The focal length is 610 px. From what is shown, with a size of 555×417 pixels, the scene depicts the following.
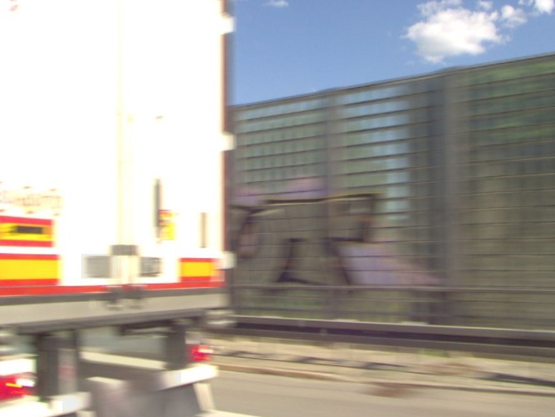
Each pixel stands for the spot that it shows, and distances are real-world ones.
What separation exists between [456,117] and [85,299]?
732 centimetres

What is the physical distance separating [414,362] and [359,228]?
2517 mm

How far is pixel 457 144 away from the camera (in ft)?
30.3

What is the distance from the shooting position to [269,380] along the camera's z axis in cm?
809

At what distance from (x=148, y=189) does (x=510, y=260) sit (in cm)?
648

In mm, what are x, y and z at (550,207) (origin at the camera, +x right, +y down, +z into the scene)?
(3789, -13, 8533)

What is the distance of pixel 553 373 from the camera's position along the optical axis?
7.86 m

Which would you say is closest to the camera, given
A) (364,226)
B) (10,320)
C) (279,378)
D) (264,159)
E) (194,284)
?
(10,320)

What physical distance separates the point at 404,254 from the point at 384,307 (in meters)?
0.89

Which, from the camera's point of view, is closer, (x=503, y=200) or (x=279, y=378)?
(x=279, y=378)

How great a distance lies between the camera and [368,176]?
9.95 metres

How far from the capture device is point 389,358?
9.22 m

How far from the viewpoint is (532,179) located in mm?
8835

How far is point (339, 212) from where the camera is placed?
33.5 ft

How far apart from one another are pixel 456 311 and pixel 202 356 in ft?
18.6

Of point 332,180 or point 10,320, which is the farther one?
point 332,180

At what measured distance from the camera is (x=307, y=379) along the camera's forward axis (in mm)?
8152

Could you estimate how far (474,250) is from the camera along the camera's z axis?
9.55 m

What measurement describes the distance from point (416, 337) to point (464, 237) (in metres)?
1.91

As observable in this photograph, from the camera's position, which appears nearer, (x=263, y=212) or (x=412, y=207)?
(x=412, y=207)

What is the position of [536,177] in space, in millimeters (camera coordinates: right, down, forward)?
(3666, -417, 8713)

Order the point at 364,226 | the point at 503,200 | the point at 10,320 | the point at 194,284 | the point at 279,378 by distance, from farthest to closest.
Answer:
the point at 364,226 → the point at 503,200 → the point at 279,378 → the point at 194,284 → the point at 10,320

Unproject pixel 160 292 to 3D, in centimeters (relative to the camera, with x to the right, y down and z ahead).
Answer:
(-72, 50, 374)
